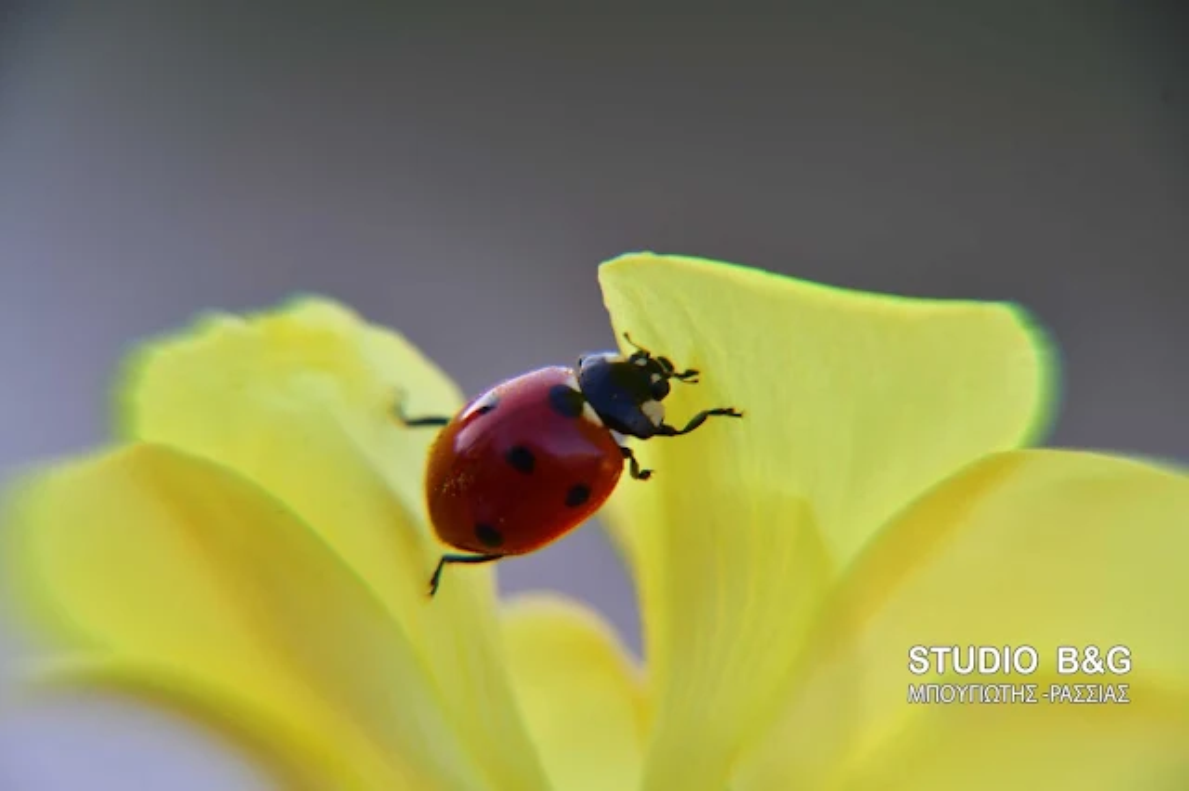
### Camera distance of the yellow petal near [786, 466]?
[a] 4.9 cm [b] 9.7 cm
a

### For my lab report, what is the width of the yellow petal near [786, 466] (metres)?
0.010 m

